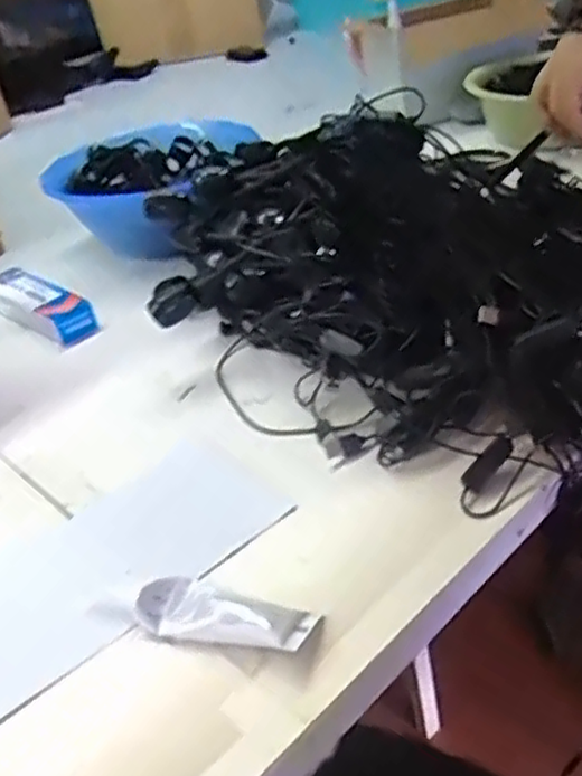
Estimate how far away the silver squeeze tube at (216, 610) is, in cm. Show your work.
Edges: (134, 599), (314, 629)
Actual size ≈ 10.6 cm
Apparent size = √((314 − 134)² + (629 − 599)²) = 182 px
Focal length ≈ 770 px
Distance from the camera = focal length × actual size / apparent size = 770 × 10.6 / 182 = 44.8 cm
